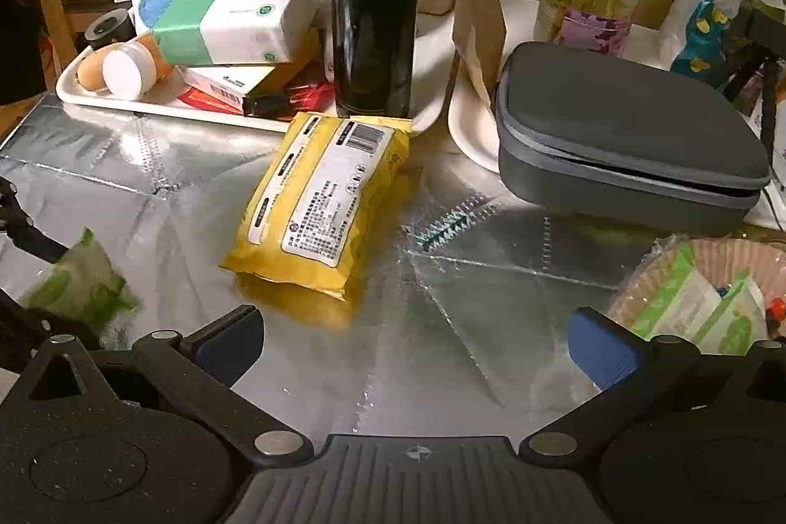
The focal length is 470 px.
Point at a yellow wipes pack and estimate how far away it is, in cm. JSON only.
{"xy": [311, 210], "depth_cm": 27.8}
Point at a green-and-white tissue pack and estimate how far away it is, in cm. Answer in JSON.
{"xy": [256, 19], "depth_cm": 33.8}
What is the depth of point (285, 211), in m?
0.279
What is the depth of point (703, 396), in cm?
6.8
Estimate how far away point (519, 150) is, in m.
0.288
